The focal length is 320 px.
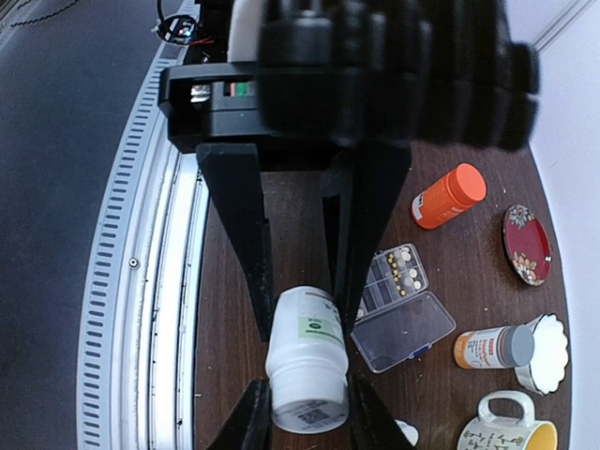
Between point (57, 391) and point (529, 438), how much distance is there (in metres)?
0.525

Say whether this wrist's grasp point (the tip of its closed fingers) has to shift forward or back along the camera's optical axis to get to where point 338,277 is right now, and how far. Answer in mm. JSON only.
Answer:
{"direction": "forward", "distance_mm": 28}

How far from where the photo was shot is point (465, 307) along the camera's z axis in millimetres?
416

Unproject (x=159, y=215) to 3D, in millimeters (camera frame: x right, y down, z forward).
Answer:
(-165, -8, 338)

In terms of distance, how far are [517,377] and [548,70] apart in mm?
738

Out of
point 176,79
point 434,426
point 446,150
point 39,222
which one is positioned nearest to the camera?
point 176,79

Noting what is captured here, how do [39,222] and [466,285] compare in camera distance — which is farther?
[466,285]

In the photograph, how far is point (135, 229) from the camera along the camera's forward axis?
1.062ft

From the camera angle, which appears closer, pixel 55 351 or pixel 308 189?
pixel 55 351

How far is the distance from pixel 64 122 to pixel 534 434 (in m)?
0.752

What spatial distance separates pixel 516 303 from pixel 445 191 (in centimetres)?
27.0

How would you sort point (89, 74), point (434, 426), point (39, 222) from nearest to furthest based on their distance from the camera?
point (39, 222)
point (434, 426)
point (89, 74)

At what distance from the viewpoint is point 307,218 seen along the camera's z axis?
39.2cm

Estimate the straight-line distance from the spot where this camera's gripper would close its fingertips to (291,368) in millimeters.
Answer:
12

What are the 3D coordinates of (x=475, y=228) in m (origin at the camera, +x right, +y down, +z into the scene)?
(0.284, 0.010, 0.477)

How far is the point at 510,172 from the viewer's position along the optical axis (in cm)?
56.9

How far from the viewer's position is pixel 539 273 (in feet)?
1.576

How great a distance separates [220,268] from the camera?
1.117 feet

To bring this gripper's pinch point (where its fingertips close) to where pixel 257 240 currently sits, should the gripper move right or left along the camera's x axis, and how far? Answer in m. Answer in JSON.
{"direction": "left", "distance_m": 0.017}

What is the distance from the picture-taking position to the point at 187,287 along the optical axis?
0.321 meters

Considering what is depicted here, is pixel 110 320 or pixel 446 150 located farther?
pixel 446 150

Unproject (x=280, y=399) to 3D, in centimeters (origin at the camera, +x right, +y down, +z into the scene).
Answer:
(-0.7, 5.1, 8.2)

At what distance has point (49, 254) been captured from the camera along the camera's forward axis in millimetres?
279

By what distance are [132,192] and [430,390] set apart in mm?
449

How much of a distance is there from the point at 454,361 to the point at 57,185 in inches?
22.39

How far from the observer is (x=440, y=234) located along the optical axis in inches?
17.59

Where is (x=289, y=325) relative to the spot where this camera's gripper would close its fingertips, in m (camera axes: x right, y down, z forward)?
(-0.007, -0.019, 0.013)
